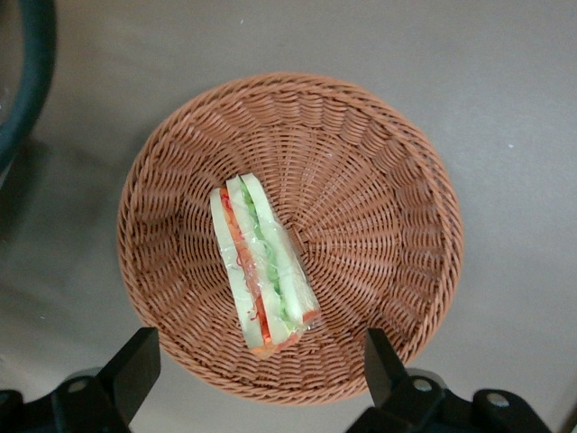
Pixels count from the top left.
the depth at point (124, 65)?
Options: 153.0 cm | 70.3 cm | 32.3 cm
32.3 cm
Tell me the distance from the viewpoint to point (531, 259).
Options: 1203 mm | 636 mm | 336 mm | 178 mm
336 mm
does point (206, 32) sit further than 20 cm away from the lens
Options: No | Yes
Yes
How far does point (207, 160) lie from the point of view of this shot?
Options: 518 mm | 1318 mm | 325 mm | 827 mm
325 mm
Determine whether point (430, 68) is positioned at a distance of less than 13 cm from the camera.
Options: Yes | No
No
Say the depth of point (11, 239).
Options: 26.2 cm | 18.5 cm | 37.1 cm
37.1 cm
